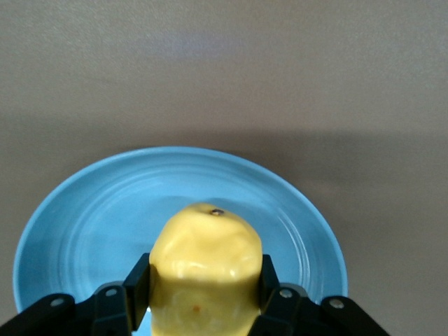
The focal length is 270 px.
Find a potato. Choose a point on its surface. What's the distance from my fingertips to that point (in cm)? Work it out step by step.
Where the fingertips would meet: at (207, 267), depth ≈ 16.4 cm
Potato: at (205, 269), depth ≈ 12.2 cm
Forward = object depth - fingertip depth = 12.2 - 16.4 = -4.2 cm
Right of the fingertips ≈ 0.2 cm
Down from the fingertips ≈ -1.4 cm
Total distance = sqrt(forward^2 + right^2 + down^2) = sqrt((-4.2)^2 + 0.2^2 + (-1.4)^2) = 4.4 cm
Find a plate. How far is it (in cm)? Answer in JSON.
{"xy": [84, 217], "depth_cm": 16.3}
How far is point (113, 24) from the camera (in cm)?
14.1
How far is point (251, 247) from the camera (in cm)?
12.9
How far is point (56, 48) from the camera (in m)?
0.144
